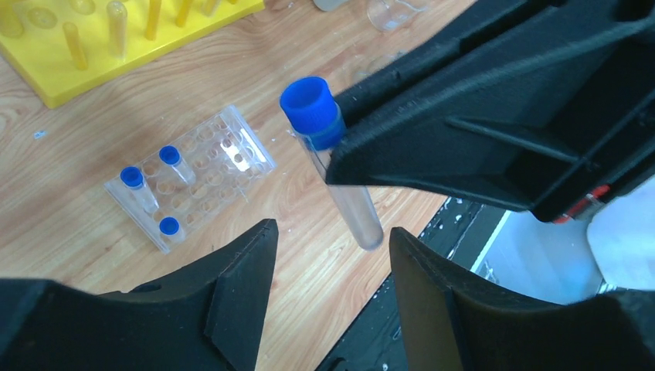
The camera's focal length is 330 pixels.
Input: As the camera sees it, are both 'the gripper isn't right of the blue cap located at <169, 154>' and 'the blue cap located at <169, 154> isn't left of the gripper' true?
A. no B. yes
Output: A
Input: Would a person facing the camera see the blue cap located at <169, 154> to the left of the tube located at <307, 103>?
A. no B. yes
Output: A
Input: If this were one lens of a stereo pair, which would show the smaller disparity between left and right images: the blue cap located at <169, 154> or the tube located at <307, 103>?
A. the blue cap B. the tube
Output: A
